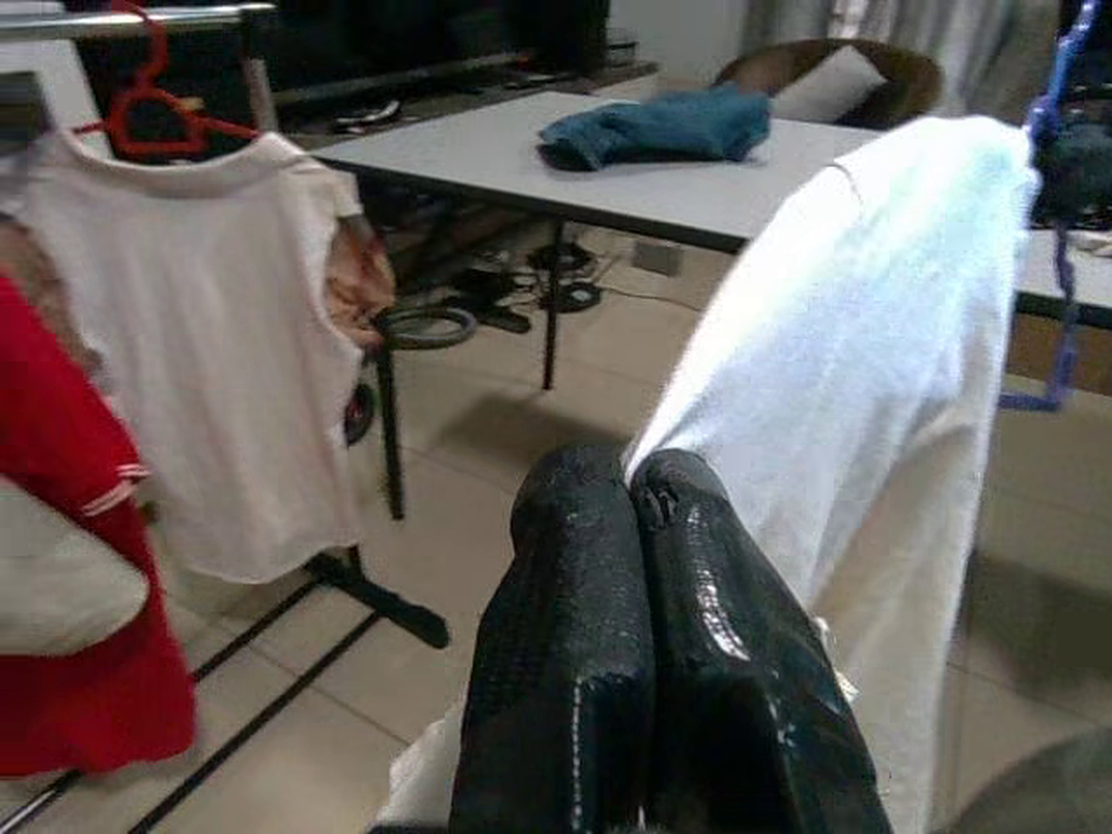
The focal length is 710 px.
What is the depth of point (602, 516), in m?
0.073
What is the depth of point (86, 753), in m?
0.862
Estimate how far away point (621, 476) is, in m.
0.085
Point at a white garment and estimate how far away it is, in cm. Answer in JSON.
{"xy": [191, 264], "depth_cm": 78.6}
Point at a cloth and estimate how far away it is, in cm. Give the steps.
Pixel: (720, 122)
Endpoints: (540, 134), (768, 120)
Size in the image = √((768 - 540)² + (134 - 120)²) = 228 px
Physical size ≈ 33.3 cm
Depth = focal length × physical size / size in the image = 710 × 33.3 / 228 = 103.7 cm
